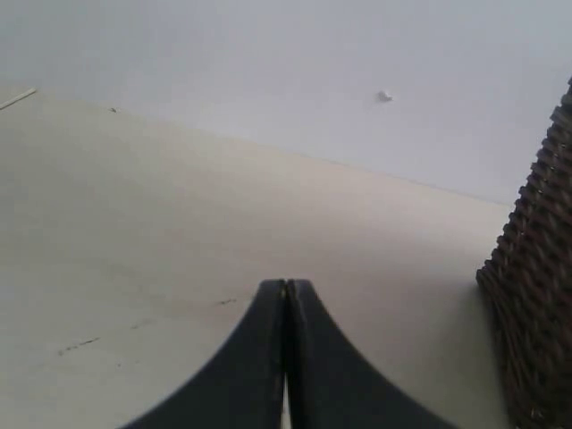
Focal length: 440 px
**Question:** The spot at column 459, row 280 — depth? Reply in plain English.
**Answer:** The range from the camera to the spot at column 459, row 280 is 19.6 in.

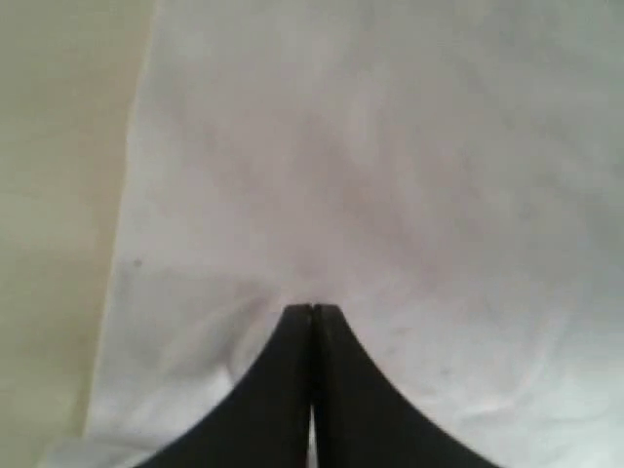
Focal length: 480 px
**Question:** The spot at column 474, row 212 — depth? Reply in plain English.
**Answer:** The range from the camera to the spot at column 474, row 212 is 5.8 in.

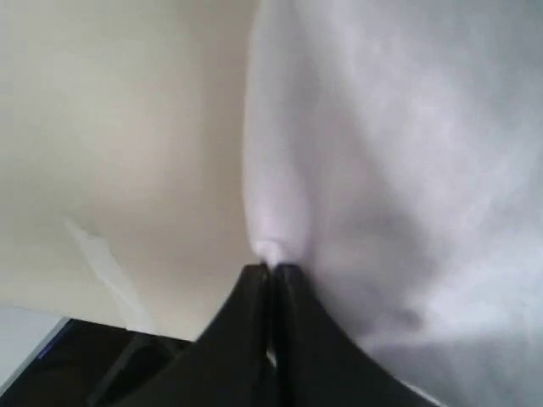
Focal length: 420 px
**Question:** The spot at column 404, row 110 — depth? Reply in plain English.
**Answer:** The range from the camera to the spot at column 404, row 110 is 4.4 in.

